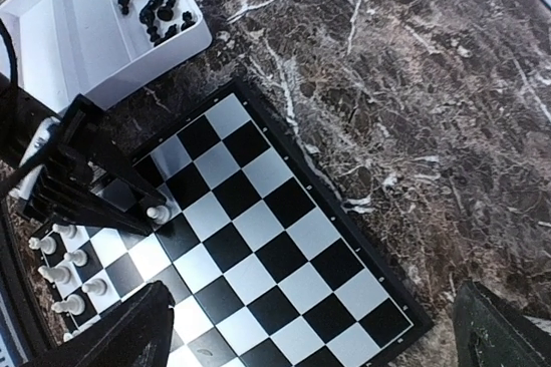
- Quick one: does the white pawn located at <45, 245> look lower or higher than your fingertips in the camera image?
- higher
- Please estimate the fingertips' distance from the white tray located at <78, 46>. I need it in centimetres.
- 41.5 centimetres
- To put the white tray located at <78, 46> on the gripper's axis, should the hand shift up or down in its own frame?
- up
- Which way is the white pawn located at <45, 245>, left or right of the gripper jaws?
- left
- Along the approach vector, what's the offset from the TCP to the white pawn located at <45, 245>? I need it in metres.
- 0.115 metres
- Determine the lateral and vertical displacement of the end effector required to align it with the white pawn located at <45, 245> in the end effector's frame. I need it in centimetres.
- left by 25.5 centimetres; down by 11.6 centimetres
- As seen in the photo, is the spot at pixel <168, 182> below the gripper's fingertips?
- no
